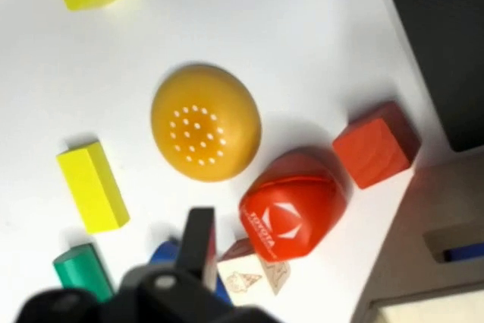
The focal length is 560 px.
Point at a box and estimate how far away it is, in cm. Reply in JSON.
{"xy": [468, 192], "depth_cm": 22.3}
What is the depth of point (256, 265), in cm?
30.9
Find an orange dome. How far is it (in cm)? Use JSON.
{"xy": [206, 123], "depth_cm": 30.2}
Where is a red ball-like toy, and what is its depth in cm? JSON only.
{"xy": [293, 208], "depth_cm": 26.9}
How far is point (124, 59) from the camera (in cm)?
33.0
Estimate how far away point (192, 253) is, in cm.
12.9
